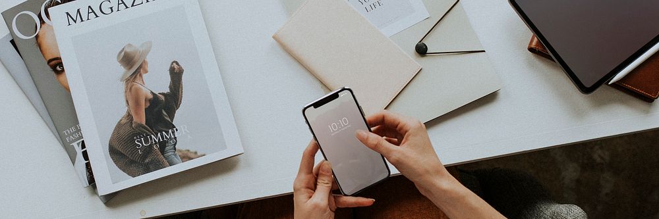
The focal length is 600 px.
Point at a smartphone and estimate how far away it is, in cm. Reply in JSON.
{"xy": [344, 141], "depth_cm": 79.1}
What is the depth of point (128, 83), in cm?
84.2
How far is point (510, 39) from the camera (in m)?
0.846
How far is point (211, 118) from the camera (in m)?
0.837
